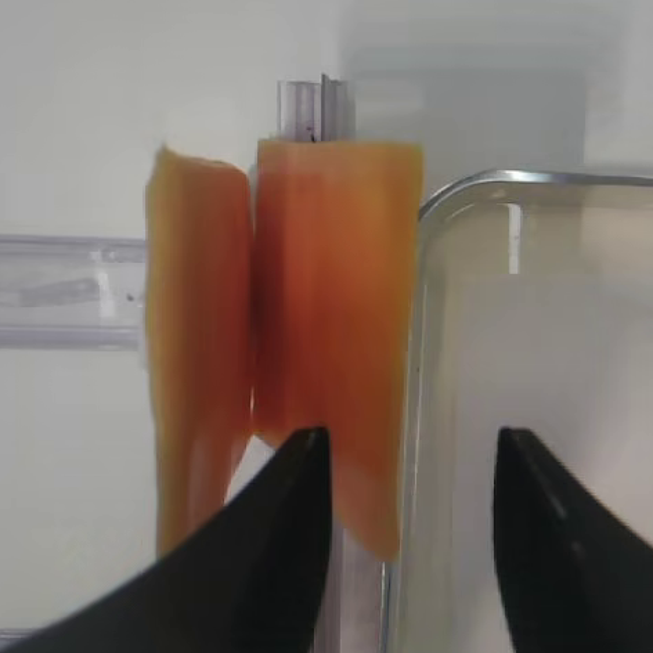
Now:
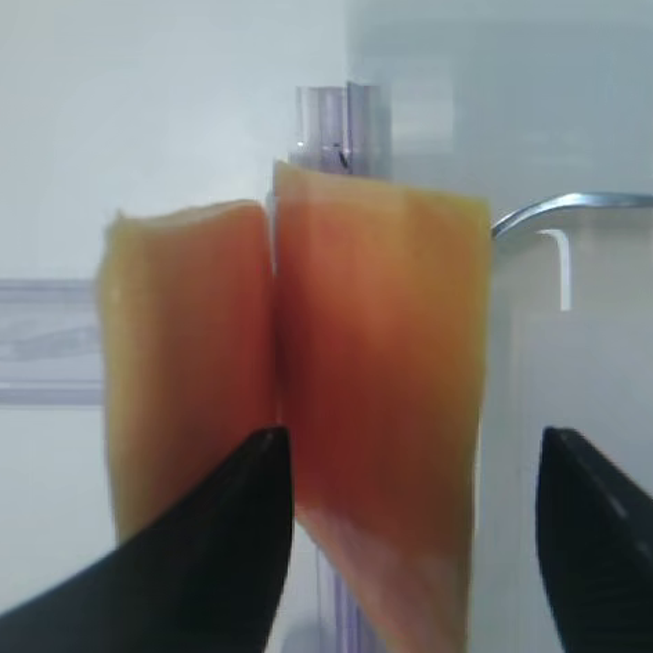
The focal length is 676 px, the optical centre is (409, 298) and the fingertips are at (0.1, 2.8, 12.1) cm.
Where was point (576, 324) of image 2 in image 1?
[510, 286]
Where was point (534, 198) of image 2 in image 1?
[471, 173]
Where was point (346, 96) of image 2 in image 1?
[320, 89]
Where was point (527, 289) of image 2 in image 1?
[465, 256]
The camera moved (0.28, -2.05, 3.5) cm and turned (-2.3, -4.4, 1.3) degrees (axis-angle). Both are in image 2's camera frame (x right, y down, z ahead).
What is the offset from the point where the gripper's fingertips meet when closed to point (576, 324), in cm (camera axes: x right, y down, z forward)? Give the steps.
In image 1: (510, 286)
Lens distortion: small
Without the rotation = (510, 286) rotated by (2.3, 4.4, -1.3) degrees = (563, 256)
Parallax in y = 256 - 324 = -68 px
Pixels from centre = 256 - 298 = -42 px
Depth = (focal length * move down - pixels from centre * move ahead) / parallax = (676 * (-2.05) - (-42) * 3.5) / (-68) = (-1385.8 - (-147)) / (-68) = -1238.8 / (-68) = 18.2 cm
Right of the camera = (x - centre x) * depth / focal length = (576 - 409) * 18.2 / 676 = 4.5 cm
Down from the camera = (y - centre y) * depth / focal length = (324 - 298) * 18.2 / 676 = 0.7 cm
From the fingertips = (right, down, depth) - fingertips = (4.5, 0.7, 18.2) - (0.1, 2.8, 12.1) = (4.4, -2.1, 6.1) cm
Would the fingertips close on that exact spot? no
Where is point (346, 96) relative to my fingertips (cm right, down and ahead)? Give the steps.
In image 1: (320, 89)
Lens distortion: small
Without the rotation = (320, 89) rotated by (2.3, 4.4, -1.3) degrees = (367, 62)
Parallax in y = 62 - 96 = -34 px
Pixels from centre = 62 - 298 = -236 px
Depth = (focal length * move down - pixels from centre * move ahead) / parallax = (676 * (-2.05) - (-236) * 3.5) / (-34) = (-1385.8 - (-826)) / (-34) = -559.8 / (-34) = 16.5 cm
Right of the camera = (x - centre x) * depth / focal length = (346 - 409) * 16.5 / 676 = -1.5 cm
Down from the camera = (y - centre y) * depth / focal length = (96 - 298) * 16.5 / 676 = -4.9 cm
From the fingertips = (right, down, depth) - fingertips = (-1.5, -4.9, 16.5) - (0.1, 2.8, 12.1) = (-1.6, -7.7, 4.4) cm
Would the fingertips close on that exact spot? no
